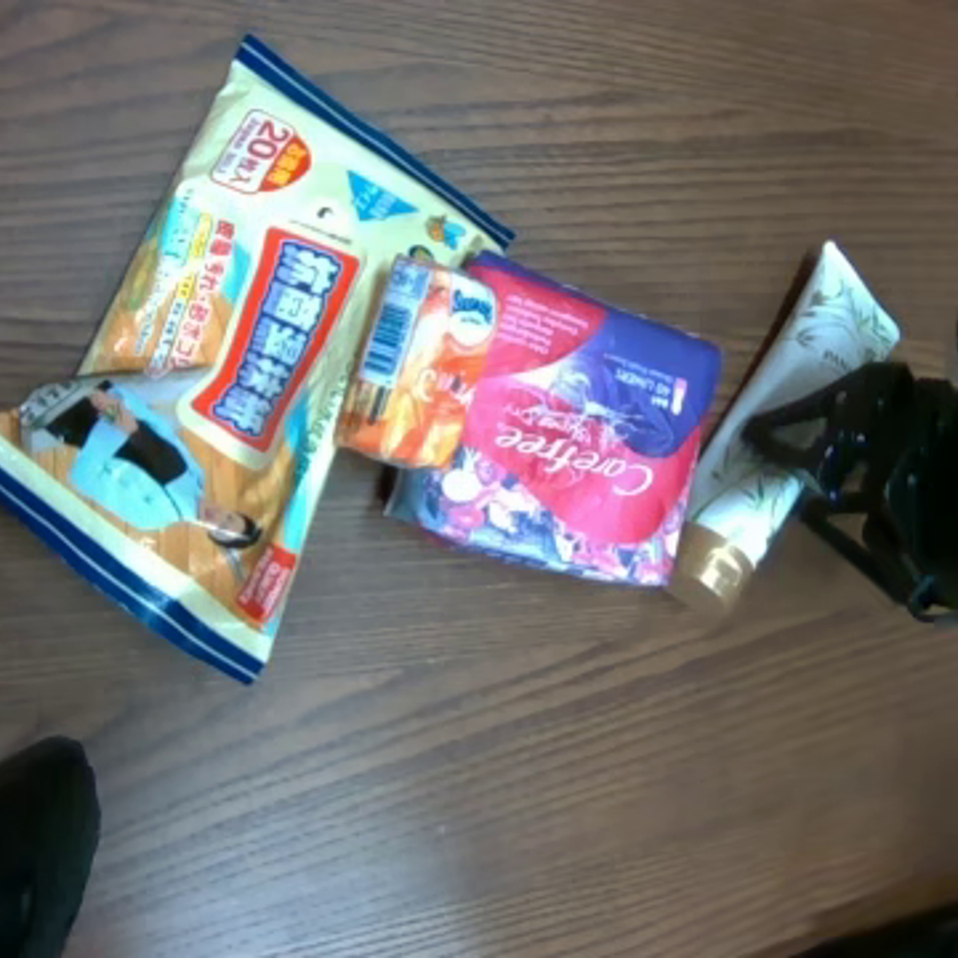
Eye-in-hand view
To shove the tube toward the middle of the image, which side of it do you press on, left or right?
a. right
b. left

a. right

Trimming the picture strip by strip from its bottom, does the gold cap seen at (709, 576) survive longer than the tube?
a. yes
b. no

b. no

